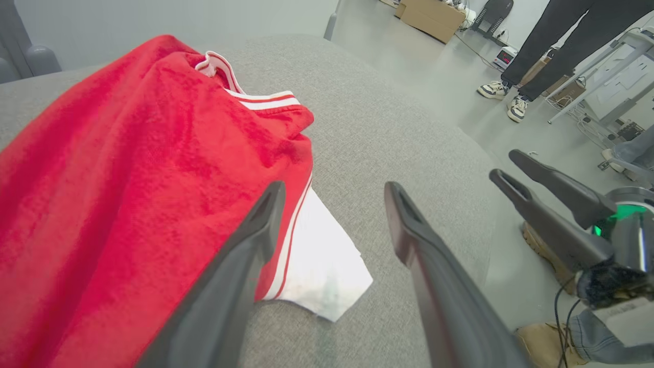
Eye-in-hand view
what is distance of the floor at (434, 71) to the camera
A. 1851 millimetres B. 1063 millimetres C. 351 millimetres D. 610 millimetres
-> A
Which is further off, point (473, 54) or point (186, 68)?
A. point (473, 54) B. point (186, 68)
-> A
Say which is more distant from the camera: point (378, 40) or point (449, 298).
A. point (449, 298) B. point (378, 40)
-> B
